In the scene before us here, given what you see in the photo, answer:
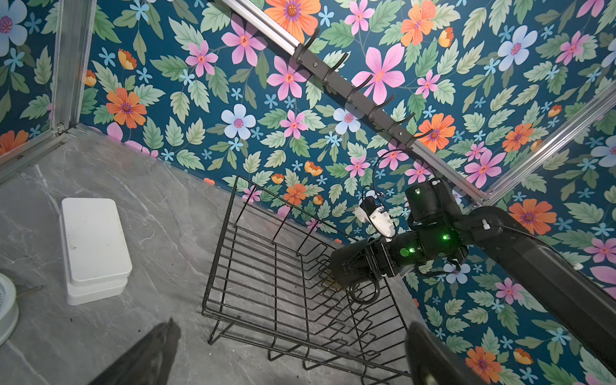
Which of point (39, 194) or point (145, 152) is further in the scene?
point (145, 152)

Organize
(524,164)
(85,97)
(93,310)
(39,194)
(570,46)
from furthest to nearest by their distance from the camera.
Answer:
(524,164) → (570,46) → (85,97) → (39,194) → (93,310)

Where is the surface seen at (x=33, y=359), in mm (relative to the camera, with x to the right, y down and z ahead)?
(-310, 176, 235)

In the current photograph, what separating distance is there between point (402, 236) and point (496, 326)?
1.835ft

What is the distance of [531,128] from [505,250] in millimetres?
633

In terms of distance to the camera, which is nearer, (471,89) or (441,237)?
(441,237)

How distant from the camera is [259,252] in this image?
57.5 cm

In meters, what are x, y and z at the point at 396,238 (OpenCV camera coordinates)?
(0.167, 0.085, 0.464)

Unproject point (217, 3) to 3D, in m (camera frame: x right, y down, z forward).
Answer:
(-0.190, -0.364, 0.489)

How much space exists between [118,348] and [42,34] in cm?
53.8

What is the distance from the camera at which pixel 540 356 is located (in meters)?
0.646

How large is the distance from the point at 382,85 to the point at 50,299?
74.4 centimetres

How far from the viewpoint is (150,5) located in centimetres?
47.0

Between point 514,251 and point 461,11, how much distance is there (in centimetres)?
51.5

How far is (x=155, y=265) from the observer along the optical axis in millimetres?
394

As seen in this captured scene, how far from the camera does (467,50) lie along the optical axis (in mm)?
625

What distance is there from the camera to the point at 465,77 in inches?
25.96

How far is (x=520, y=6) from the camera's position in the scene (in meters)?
0.594

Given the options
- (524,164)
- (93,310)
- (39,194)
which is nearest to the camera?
(93,310)

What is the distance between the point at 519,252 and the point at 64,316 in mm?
614

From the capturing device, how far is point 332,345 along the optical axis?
1.661 feet

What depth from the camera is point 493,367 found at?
2.304ft
